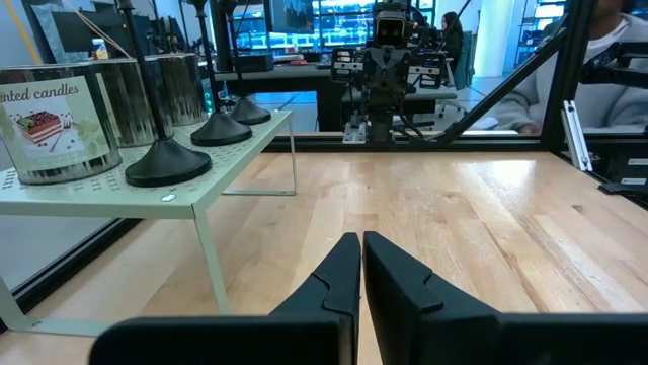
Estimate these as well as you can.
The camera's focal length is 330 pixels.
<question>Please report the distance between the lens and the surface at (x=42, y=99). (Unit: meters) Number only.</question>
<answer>0.239</answer>
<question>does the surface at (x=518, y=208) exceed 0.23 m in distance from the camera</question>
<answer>yes</answer>
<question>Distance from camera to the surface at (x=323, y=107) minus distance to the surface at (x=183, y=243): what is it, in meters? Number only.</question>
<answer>0.659</answer>
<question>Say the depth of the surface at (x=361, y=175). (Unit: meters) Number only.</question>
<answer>0.610</answer>
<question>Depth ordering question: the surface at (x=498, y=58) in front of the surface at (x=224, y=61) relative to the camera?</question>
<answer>no</answer>
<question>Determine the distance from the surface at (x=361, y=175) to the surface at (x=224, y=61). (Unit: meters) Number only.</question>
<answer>0.722</answer>
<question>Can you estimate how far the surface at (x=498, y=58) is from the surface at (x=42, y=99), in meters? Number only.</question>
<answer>4.439</answer>
